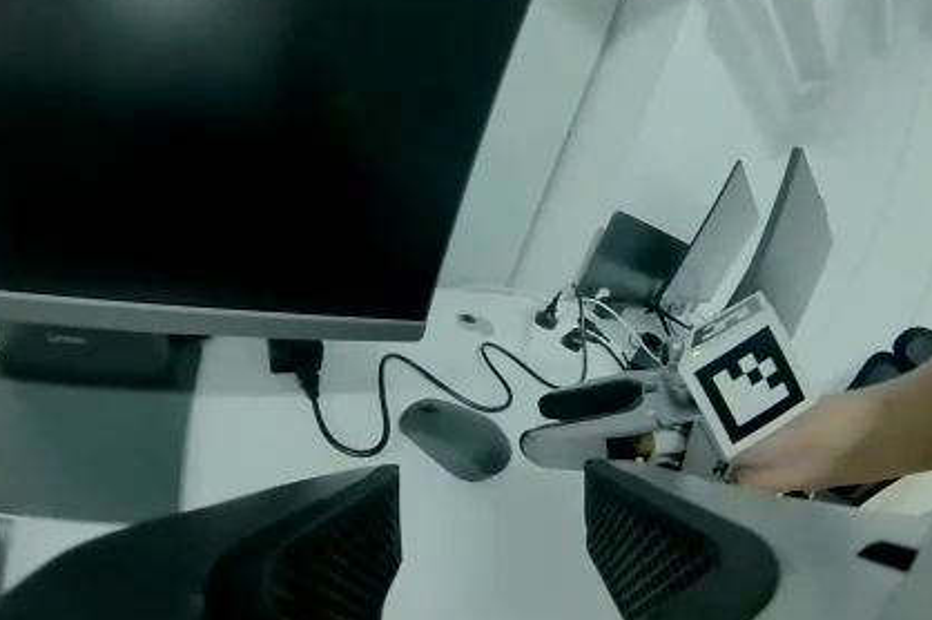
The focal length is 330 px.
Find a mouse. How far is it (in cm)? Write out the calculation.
Pixel: (451, 438)
Endpoints: (414, 401), (501, 472)
Size in the image = sqrt((501 - 414)**2 + (472 - 401)**2) = 112 px
Physical size ~ 10.8 cm
Distance from the camera = focal length * physical size / size in the image = 330 * 10.8 / 112 = 31.8 cm
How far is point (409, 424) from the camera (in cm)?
30.0
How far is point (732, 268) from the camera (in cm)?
130.4
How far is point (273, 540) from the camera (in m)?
0.049
